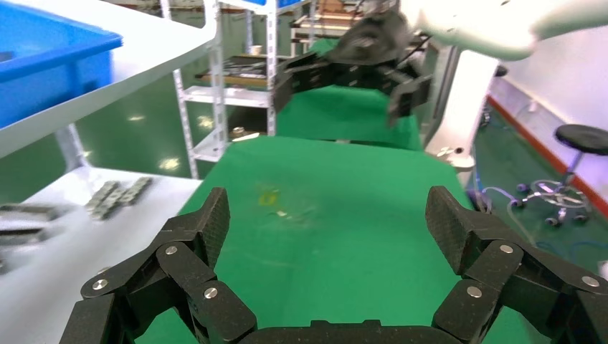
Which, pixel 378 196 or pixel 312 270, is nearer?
pixel 312 270

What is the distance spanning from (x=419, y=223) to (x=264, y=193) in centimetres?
31.5

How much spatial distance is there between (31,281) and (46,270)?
0.088 feet

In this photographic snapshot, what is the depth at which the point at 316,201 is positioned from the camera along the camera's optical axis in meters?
0.642

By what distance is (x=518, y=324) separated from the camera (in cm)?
42.2

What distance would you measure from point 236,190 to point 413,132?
82.9 centimetres

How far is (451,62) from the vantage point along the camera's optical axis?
152.2 cm

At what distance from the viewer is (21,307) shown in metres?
0.520

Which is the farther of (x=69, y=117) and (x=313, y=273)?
(x=313, y=273)

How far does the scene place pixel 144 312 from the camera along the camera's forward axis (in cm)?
9.9

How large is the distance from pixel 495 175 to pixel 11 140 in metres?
2.712

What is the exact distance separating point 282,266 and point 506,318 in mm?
328

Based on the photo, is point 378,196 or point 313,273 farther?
point 378,196

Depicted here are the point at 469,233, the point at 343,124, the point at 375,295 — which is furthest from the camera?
the point at 343,124

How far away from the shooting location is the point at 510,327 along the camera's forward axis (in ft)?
1.380

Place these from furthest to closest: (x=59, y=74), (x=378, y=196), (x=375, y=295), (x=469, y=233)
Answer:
1. (x=378, y=196)
2. (x=375, y=295)
3. (x=59, y=74)
4. (x=469, y=233)

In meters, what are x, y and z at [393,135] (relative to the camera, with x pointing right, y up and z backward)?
(0.377, 0.172, -1.317)

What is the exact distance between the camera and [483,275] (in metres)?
0.092

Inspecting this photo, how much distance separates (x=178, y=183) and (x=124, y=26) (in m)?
0.400

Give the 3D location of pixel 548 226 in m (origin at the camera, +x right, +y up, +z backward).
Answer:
(1.526, -0.319, -1.931)

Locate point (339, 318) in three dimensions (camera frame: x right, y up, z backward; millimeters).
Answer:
(48, -198, -431)

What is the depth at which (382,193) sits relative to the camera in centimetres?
67.7

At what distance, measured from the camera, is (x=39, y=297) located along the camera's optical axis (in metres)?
0.536
